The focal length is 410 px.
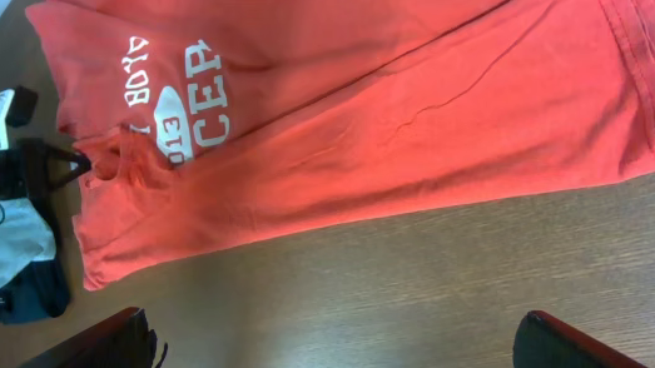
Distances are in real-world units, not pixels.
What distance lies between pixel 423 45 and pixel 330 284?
0.223 meters

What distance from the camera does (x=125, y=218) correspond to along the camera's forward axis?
20.05 inches

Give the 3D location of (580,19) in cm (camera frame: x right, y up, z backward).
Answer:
(16.4, 10.6, -25.7)

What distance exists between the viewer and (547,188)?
271 millimetres

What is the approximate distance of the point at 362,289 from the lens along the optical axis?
1.179 ft

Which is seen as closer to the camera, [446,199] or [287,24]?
[446,199]

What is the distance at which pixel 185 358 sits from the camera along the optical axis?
0.494 metres

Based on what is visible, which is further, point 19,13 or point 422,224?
point 19,13

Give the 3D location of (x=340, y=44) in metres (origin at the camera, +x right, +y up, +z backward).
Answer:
(0.011, 0.121, -0.350)

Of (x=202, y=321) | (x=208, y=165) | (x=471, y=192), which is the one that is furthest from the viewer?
(x=202, y=321)

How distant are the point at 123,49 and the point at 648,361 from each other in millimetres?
589

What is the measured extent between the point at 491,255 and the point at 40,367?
290 mm

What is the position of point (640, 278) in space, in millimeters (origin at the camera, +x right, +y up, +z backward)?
(199, -60, -253)

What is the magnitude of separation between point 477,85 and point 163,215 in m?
0.368

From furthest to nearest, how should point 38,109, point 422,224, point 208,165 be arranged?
1. point 38,109
2. point 208,165
3. point 422,224

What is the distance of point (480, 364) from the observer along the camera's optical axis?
1.020 ft

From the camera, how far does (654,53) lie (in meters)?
0.237

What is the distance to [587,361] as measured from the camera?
69mm

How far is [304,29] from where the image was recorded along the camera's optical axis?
36.7cm

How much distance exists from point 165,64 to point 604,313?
474mm

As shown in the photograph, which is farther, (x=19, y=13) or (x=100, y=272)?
(x=19, y=13)

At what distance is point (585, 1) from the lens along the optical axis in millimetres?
254

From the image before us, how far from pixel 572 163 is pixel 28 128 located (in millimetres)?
756
